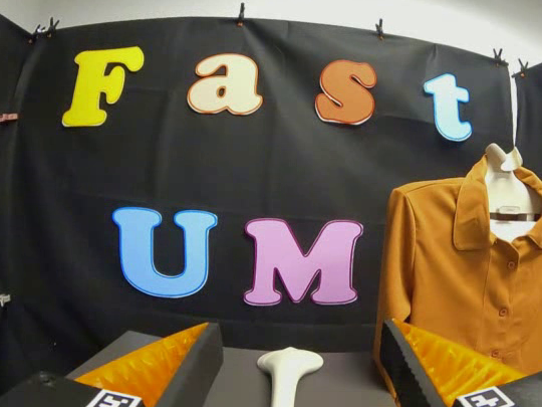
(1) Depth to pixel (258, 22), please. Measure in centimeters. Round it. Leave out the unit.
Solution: 98
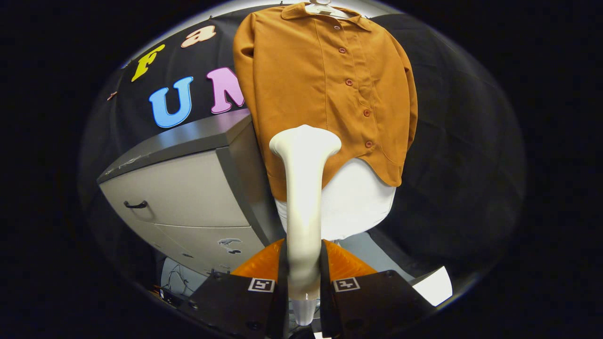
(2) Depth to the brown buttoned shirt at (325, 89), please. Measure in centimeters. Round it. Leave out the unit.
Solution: 27
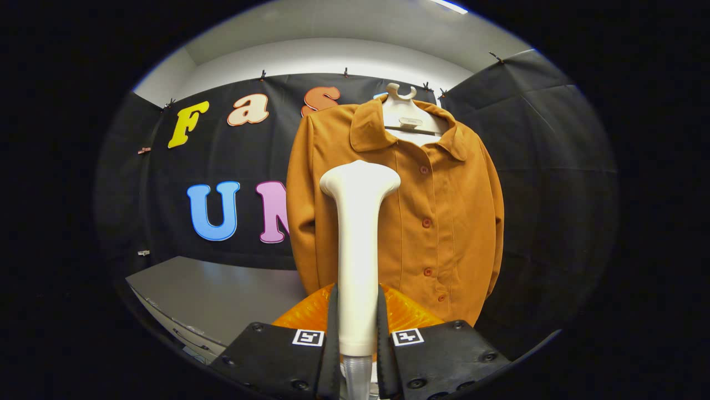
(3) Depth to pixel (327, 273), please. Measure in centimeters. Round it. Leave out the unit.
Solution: 26
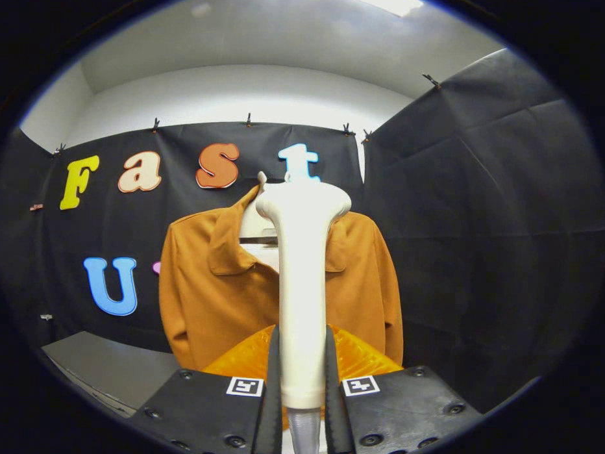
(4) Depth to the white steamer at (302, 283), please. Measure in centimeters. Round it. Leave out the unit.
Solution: 12
